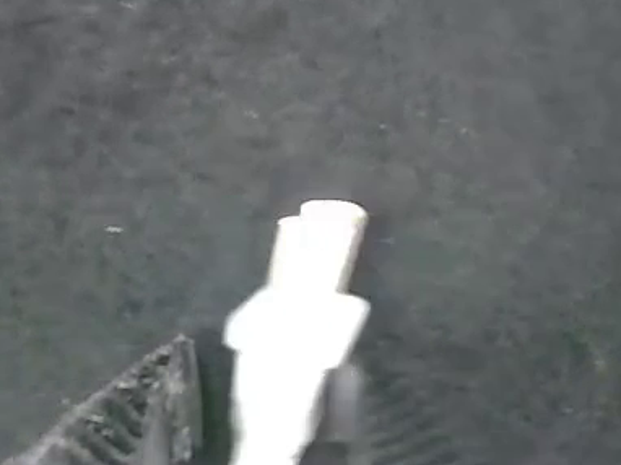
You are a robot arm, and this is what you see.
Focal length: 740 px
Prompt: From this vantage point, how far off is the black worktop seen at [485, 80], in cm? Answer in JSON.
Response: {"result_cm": 12.1}

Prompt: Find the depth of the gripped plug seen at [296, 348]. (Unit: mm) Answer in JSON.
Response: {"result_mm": 114}

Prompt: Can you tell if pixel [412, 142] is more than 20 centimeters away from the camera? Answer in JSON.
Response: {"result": false}

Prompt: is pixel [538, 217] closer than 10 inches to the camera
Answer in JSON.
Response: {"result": true}

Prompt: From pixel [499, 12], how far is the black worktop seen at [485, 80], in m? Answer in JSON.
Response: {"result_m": 0.011}

